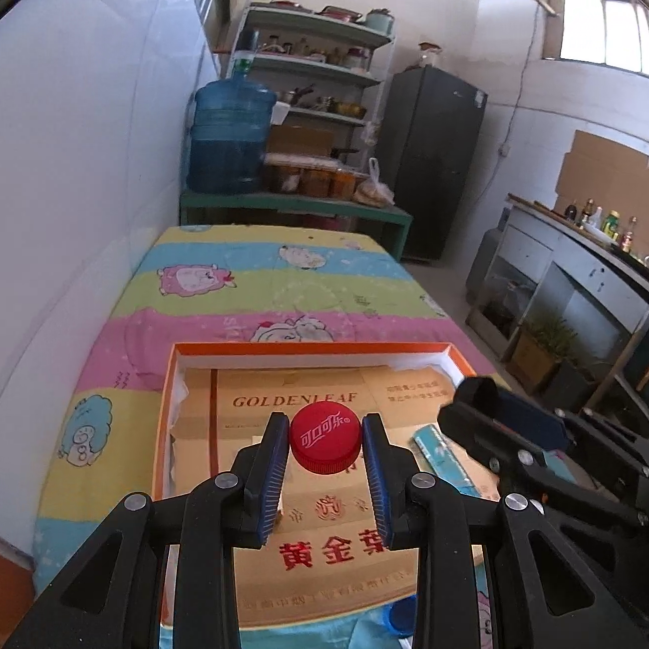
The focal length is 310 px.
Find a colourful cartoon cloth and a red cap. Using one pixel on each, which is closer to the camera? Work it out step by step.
Colourful cartoon cloth: pixel (207, 282), depth ~ 41.5 cm
Red cap: pixel (323, 431), depth ~ 11.7 cm
Comparison: 11.7 < 41.5
Answer: red cap
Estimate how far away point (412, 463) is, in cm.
9.0
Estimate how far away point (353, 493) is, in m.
0.206
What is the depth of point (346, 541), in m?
0.176
